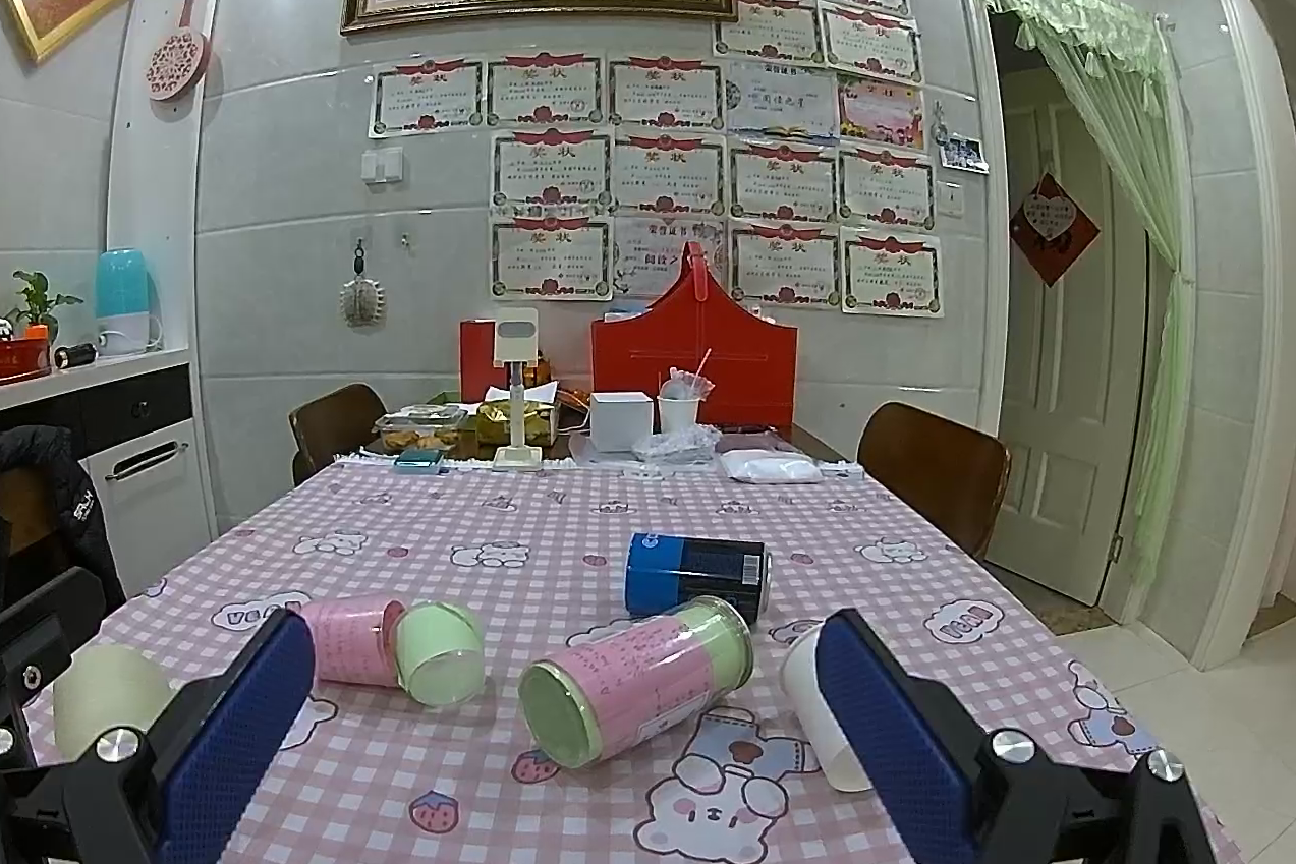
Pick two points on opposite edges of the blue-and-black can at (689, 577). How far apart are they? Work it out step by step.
Real size: about 11.1 cm
Edges: (626, 573), (768, 582)
Size in pixels = sqrt((768 - 626)^2 + (582 - 573)^2) = 142 px
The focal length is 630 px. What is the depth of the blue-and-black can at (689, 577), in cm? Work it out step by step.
Distance = focal length * real size / size in pixels = 630 * 11.1 / 142 = 49.2 cm
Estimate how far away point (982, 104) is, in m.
1.207
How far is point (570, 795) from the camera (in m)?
0.302
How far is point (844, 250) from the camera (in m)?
1.339
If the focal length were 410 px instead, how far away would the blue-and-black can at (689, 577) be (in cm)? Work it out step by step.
Distance = focal length * real size / size in pixels = 410 * 11.1 / 142 = 32.0 cm
